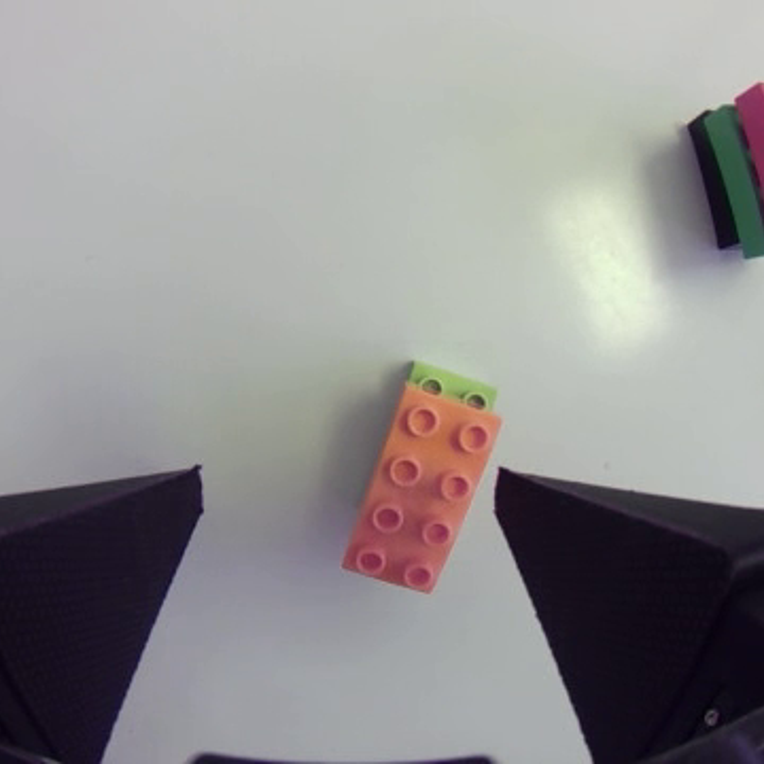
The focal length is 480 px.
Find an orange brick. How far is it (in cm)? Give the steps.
Location: (423, 484)
Opposite edges: (377, 463), (471, 497)
Apparent size = sqrt((471 - 377)**2 + (497 - 463)**2) = 100 px
True size ~ 3.0 cm
Distance from the camera = focal length * true size / apparent size = 480 * 3.0 / 100 = 14.4 cm
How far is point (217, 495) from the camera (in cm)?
19.0
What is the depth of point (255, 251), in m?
0.187
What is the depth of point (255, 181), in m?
0.187
